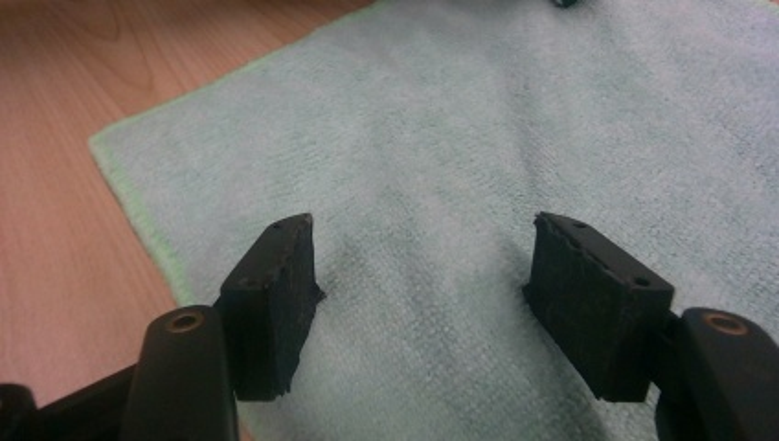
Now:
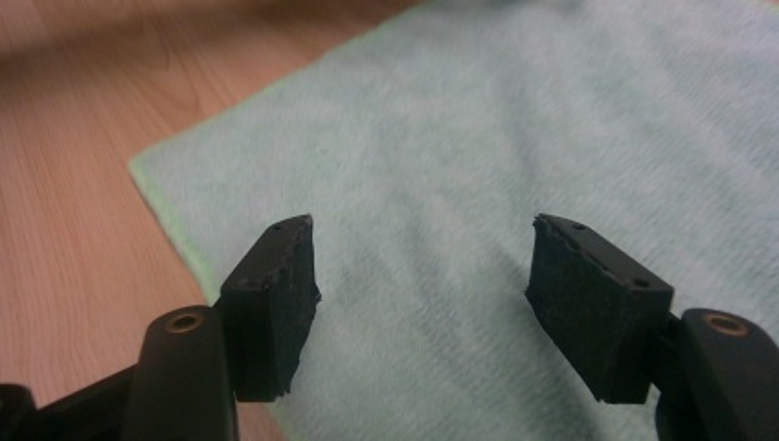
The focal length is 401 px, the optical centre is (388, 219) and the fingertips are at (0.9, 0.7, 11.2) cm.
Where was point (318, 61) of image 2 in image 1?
[308, 37]
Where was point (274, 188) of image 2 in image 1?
[256, 179]
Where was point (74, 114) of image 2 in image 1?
[5, 87]
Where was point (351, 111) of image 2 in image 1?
[343, 96]
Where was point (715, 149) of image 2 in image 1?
[721, 155]
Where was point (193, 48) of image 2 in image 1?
[148, 17]
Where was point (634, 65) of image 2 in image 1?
[640, 60]
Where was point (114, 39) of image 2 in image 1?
[54, 2]
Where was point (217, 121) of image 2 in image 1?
[194, 98]
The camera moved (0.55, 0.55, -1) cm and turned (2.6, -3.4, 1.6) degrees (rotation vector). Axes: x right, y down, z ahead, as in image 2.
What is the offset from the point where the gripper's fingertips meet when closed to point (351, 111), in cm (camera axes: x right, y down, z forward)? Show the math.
In image 1: (343, 96)
Lens distortion: small
Corrected for the turn = (343, 96) rotated by (-2.6, 3.4, -1.6) degrees = (364, 117)
Parallax in x = 364 − 351 = 13 px
Pixels from centre = 364 − 388 = -24 px
Depth = (focal length × move right − pixels from centre × move ahead) ÷ parallax = (401 × 0.55 − (-24) × (-1)) ÷ 13 = (220.55 − 24) ÷ 13 = 196.55 ÷ 13 = 15.1 cm
Right of the camera = (x − centre x) × depth ÷ focal length = (351 − 388) × 15.1 ÷ 401 = -1.4 cm
Down from the camera = (y − centre y) × depth ÷ focal length = (111 − 219) × 15.1 ÷ 401 = -4.1 cm
From the fingertips = (right, down, depth) − fingertips = (-1.4, -4.1, 15.1) − (0.9, 0.7, 11.2) = (-2.3, -4.8, 3.9) cm
Between the fingers? no
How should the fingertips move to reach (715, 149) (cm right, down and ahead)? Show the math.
In image 1: (721, 155)
Lens distortion: small
Corrected for the turn = (721, 155) rotated by (-2.6, 3.4, -1.6) degrees = (759, 161)
Parallax in x = 759 − 715 = 44 px
Pixels from centre = 759 − 388 = 371 px
Depth = (focal length × move right − pixels from centre × move ahead) ÷ parallax = (401 × 0.55 − 371 × (-1)) ÷ 44 = (220.55 − (-371)) ÷ 44 = 591.55 ÷ 44 = 13.4 cm
Right of the camera = (x − centre x) × depth ÷ focal length = (715 − 388) × 13.4 ÷ 401 = 10.9 cm
Down from the camera = (y − centre y) × depth ÷ focal length = (149 − 219) × 13.4 ÷ 401 = -2.3 cm
From the fingertips = (right, down, depth) − fingertips = (10.9, -2.3, 13.4) − (0.9, 0.7, 11.2) = (10.0, -3.0, 2.2) cm
Between the fingers? no
